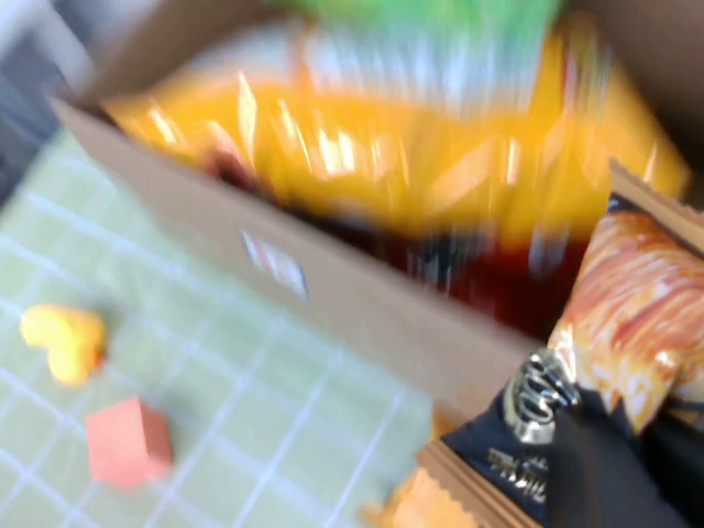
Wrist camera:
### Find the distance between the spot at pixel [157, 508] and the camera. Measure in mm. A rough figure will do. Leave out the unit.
395

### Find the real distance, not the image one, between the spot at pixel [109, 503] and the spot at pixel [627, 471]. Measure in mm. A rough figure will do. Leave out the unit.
376

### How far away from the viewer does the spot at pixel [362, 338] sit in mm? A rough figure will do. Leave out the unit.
371

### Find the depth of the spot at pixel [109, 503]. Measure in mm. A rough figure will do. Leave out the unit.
403

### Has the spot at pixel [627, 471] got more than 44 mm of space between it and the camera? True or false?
True.

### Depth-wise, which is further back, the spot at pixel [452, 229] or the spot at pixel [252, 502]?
spot at pixel [252, 502]

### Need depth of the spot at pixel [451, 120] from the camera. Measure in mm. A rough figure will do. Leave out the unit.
302

